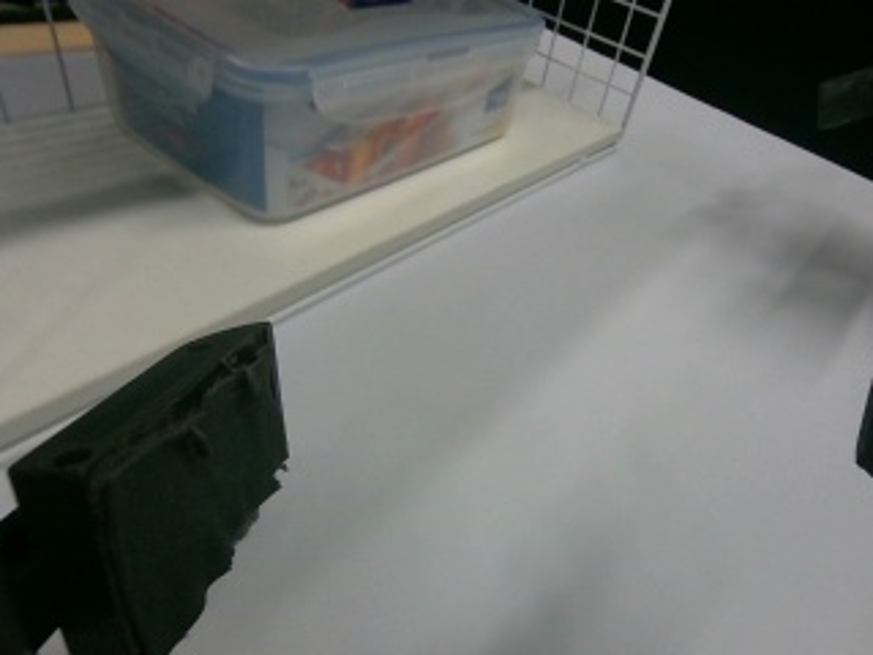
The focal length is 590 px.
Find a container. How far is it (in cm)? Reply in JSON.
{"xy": [304, 99], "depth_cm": 21.8}
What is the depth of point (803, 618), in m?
0.186
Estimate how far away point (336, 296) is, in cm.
24.6
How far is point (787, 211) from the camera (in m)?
0.417
